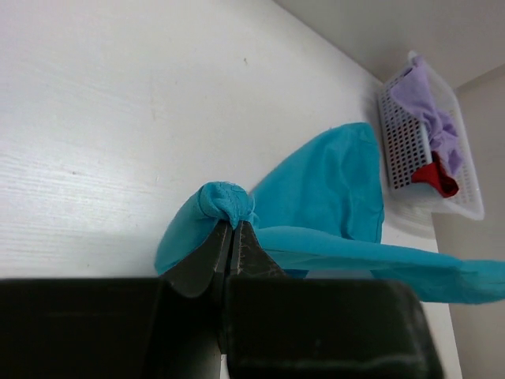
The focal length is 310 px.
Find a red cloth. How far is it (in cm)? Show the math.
Position in the image: (432, 174)
Edge pixels: (423, 166), (455, 193)
Size in the image = √((455 − 423)² + (193 − 166)²) = 42 px
Physical size ≈ 7.2 cm
Depth = focal length × physical size / size in the image = 310 × 7.2 / 42 = 53.1 cm
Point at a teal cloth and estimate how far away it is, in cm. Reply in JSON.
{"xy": [316, 216], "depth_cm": 46.3}
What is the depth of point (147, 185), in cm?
32.8
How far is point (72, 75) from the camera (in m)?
0.31
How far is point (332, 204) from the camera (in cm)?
49.8
